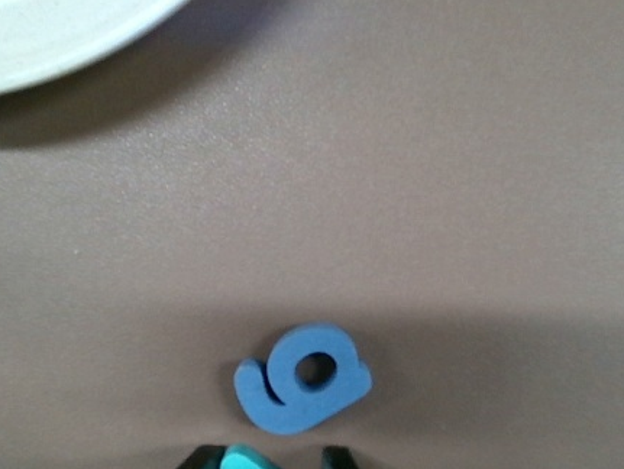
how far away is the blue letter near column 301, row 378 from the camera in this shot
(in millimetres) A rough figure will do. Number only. 151
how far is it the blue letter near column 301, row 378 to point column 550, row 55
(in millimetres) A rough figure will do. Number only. 110
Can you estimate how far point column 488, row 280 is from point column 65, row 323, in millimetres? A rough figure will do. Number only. 116
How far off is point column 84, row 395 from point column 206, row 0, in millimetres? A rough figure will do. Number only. 111
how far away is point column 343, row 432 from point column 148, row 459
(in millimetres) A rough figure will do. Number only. 54
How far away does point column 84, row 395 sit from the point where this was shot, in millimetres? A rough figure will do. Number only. 150
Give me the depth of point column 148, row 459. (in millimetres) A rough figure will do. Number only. 150
